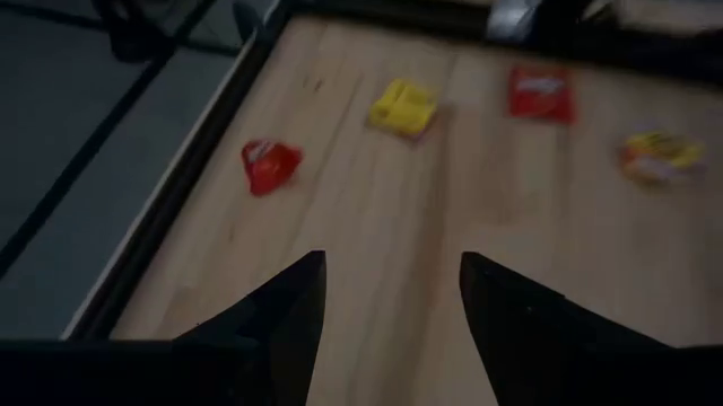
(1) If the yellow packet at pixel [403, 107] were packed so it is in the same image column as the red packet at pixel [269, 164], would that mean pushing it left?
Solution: yes
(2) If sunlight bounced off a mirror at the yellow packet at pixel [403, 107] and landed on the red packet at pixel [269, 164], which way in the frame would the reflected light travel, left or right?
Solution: left
